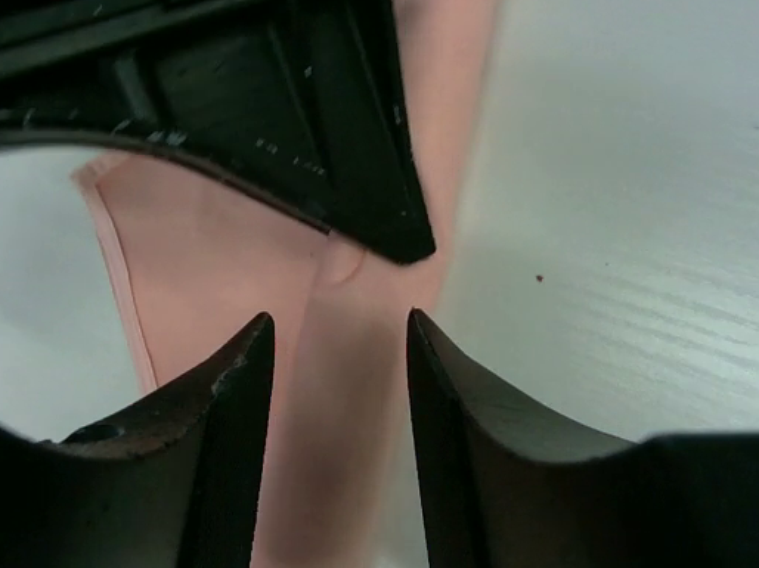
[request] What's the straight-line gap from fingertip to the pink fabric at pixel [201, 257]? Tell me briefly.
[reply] I estimate 8.7 centimeters.
